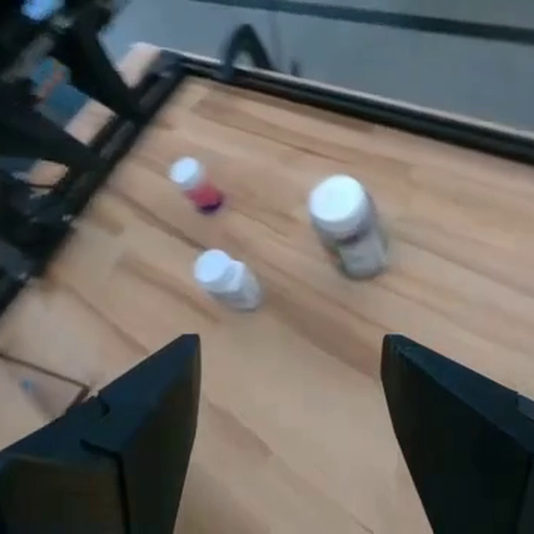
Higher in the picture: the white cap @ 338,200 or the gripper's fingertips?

the white cap @ 338,200

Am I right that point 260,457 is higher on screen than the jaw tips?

no

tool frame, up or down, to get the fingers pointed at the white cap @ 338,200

down

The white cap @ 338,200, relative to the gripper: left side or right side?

right

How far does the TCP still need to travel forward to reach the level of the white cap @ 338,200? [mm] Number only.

331

